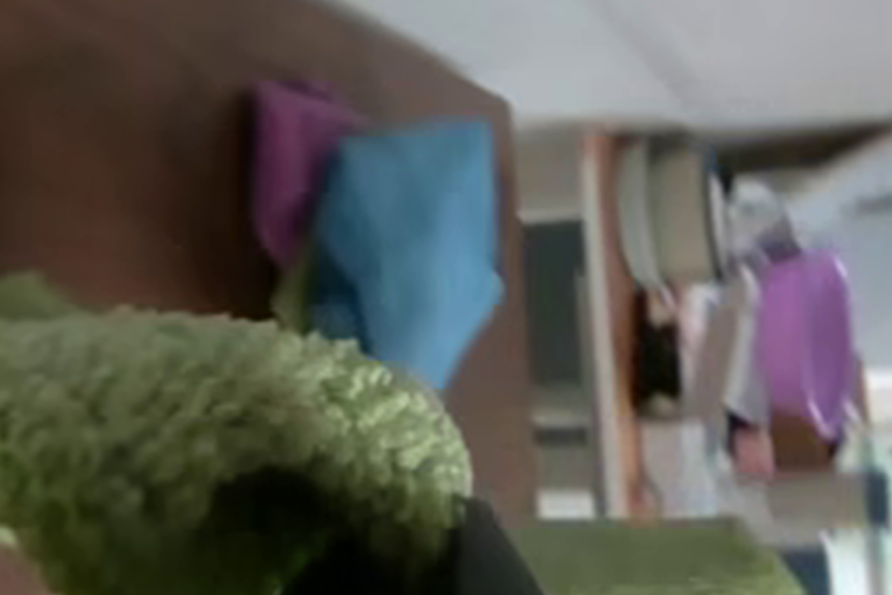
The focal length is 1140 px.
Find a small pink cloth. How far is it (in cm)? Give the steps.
Pixel: (306, 120)
Endpoints: (253, 221), (317, 88)
Apparent span = sqrt((317 - 253)^2 + (221 - 88)^2) = 148 px
Actual span ≈ 7.7 cm
Depth = focal length * actual span / apparent span = 1140 * 7.7 / 148 = 59.3 cm
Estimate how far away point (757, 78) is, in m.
1.154
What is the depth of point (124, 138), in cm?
46.2
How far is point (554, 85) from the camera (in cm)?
107.3
